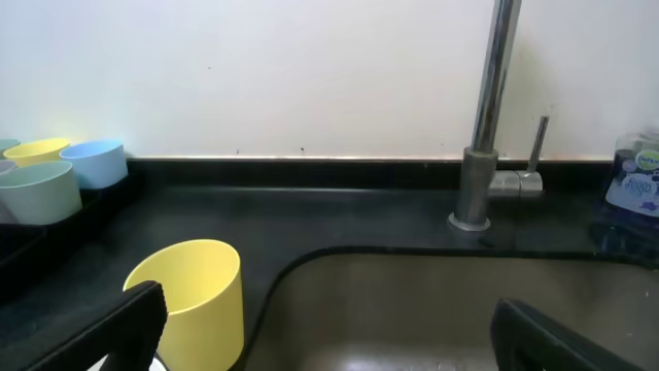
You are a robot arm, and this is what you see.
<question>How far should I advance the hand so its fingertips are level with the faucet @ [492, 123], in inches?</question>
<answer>About 9.8 inches.</answer>
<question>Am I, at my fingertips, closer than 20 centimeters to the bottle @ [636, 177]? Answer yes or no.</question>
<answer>No.</answer>
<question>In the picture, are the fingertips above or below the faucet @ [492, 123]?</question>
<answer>Below.</answer>
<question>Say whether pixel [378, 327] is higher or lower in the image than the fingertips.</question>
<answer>Lower.</answer>
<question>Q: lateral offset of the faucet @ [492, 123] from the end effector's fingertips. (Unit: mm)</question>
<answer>Right by 142 millimeters.</answer>
